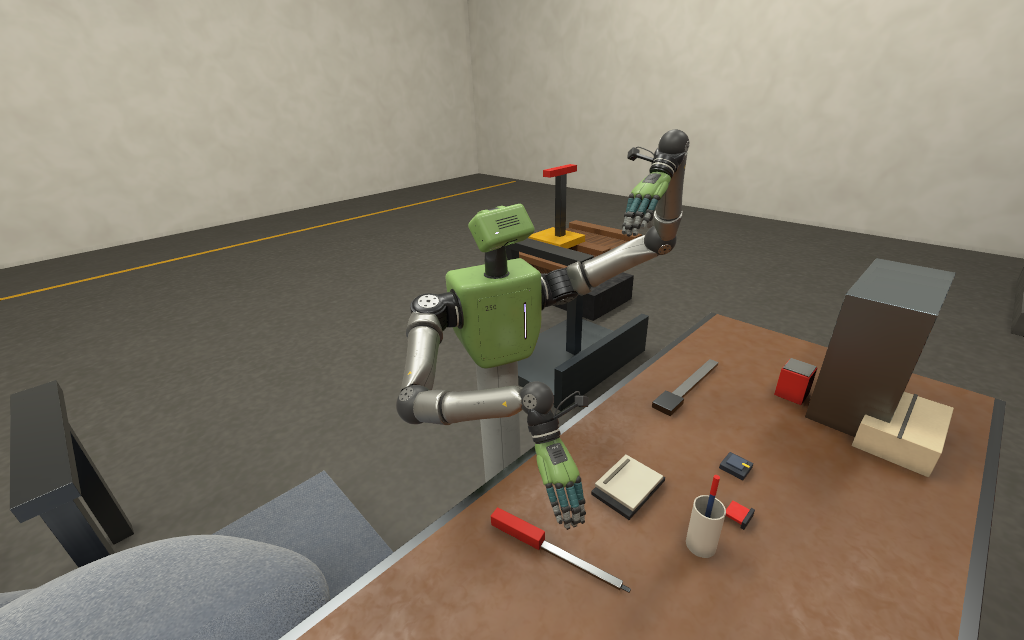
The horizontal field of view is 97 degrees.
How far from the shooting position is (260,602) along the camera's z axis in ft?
4.044

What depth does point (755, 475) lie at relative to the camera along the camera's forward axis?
4.206 feet

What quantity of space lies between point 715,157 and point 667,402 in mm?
6323

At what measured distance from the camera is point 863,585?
1.000m

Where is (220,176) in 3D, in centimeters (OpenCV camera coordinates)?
(-447.7, -220.4, 703.8)

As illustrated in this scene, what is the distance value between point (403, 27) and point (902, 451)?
9522mm

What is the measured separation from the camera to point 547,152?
29.207 ft

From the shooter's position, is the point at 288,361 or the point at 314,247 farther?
the point at 314,247

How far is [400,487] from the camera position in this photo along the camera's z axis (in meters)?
2.393

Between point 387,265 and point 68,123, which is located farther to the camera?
point 68,123

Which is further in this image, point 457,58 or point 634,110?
point 457,58

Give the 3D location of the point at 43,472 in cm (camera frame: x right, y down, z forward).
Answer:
(-147.6, 48.0, 144.4)

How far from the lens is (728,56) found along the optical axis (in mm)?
6154

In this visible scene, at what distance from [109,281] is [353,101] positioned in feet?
15.775

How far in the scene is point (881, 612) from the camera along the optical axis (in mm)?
949

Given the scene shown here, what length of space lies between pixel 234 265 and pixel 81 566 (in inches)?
183.92

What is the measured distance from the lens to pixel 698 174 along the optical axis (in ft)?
22.909

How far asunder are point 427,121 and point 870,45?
23.235 feet

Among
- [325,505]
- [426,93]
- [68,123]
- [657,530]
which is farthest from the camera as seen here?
[426,93]

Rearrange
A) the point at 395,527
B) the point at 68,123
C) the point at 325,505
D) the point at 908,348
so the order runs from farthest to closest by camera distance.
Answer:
the point at 68,123
the point at 395,527
the point at 325,505
the point at 908,348

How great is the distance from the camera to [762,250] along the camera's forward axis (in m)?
5.355

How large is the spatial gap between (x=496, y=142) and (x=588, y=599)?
32.298 ft

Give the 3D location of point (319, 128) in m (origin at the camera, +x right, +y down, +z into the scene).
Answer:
(-3.288, -3.270, 7.825)
